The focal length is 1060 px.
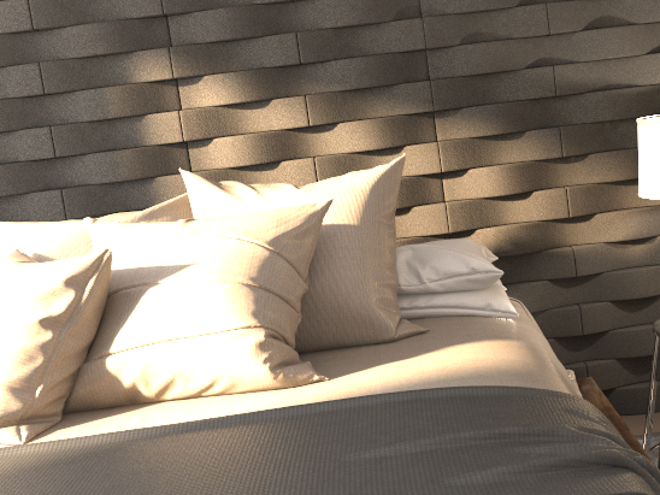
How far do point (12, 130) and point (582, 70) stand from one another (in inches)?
71.6

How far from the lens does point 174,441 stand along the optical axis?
2116 millimetres

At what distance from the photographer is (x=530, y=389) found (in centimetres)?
214

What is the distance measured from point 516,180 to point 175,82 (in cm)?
113

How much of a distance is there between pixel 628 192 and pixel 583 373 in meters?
0.63

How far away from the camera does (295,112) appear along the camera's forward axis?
3420 millimetres

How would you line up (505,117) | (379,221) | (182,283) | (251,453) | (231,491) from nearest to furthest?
(231,491) < (251,453) < (182,283) < (379,221) < (505,117)

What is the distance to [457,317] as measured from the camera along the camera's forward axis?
118 inches

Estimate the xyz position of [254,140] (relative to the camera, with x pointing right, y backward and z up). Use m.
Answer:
(-0.23, -3.43, 0.34)

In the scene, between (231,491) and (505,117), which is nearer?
(231,491)

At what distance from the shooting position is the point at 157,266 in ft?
8.39

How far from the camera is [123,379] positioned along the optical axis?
2.49 m

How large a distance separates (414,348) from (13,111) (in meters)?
1.60

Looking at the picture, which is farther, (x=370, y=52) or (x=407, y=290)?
(x=370, y=52)

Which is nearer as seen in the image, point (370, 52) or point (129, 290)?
point (129, 290)

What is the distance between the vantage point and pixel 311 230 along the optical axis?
2675 millimetres

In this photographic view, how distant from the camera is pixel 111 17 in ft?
11.3

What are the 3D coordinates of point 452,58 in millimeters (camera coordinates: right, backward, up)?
(393, -3390, 609)

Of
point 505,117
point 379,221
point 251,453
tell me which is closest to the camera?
point 251,453

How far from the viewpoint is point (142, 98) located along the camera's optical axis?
11.3 feet

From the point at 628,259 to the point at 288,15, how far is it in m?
1.37

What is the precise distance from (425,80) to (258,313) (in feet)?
4.16

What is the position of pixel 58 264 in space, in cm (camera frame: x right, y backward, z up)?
(-60, -249, -4)
